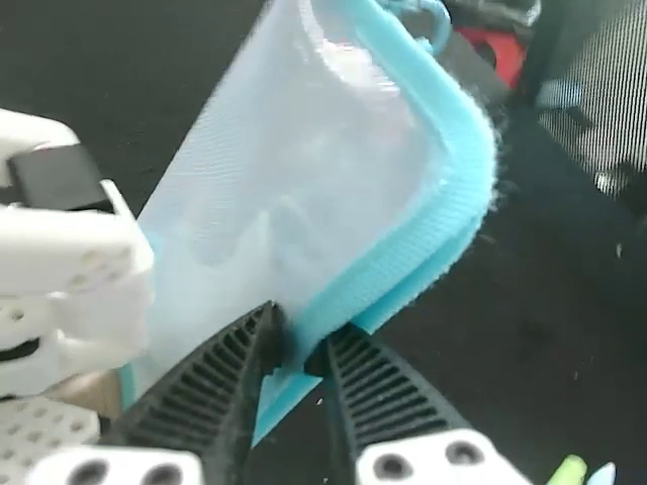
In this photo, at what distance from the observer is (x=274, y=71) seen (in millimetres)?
146

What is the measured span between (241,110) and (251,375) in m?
0.095

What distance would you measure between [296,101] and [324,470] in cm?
19.2

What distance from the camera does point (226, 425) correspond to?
89 mm

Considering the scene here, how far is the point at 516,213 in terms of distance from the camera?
16.37 inches

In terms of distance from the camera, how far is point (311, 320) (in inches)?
4.71

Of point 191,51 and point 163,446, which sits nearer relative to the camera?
point 163,446

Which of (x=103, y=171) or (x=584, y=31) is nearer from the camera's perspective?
(x=103, y=171)

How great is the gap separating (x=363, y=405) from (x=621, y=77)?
1.720 feet

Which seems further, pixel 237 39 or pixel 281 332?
pixel 237 39

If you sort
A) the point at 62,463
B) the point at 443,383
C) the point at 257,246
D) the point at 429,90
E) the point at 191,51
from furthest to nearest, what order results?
the point at 191,51 → the point at 443,383 → the point at 257,246 → the point at 429,90 → the point at 62,463

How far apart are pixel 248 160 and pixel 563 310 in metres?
0.304

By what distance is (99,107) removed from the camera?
363 mm

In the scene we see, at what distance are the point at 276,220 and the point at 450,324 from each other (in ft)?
0.701

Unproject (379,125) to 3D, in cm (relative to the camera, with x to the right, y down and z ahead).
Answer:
(1.5, -2.8, 11.4)

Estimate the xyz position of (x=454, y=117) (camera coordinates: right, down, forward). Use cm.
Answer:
(3.0, -2.6, 10.1)

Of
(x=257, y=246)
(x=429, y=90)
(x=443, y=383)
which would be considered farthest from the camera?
(x=443, y=383)

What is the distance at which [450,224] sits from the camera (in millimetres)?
102

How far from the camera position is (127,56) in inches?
16.31

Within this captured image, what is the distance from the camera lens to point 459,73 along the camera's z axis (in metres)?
0.557

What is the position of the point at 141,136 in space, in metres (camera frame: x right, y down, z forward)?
(-0.135, -0.077, 0.354)

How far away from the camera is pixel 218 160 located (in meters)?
0.172
